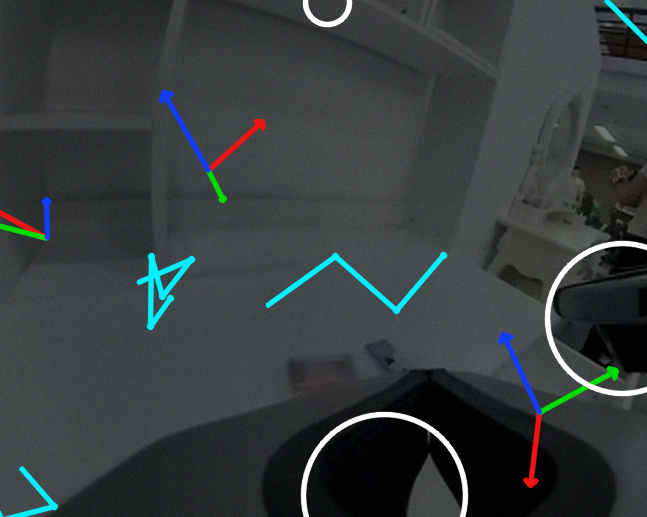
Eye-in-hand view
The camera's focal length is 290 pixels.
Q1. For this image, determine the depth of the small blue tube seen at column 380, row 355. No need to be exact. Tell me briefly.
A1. I'd estimate 39 centimetres.

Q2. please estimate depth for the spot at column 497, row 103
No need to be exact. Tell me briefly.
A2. Depth: 60 centimetres.

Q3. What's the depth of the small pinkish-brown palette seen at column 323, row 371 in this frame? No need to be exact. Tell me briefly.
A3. Roughly 36 centimetres from the viewpoint.

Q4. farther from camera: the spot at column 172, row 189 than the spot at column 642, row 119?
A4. no

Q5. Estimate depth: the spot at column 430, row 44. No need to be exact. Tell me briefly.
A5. 49 centimetres.

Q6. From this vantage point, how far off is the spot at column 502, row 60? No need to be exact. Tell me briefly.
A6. Approximately 54 centimetres.

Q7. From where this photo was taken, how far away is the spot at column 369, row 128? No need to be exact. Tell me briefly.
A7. About 76 centimetres from the camera.

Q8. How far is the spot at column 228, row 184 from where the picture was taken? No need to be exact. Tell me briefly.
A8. About 69 centimetres.

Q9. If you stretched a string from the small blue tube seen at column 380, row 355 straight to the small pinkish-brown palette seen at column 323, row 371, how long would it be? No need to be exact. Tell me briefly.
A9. Roughly 8 centimetres in a straight line.

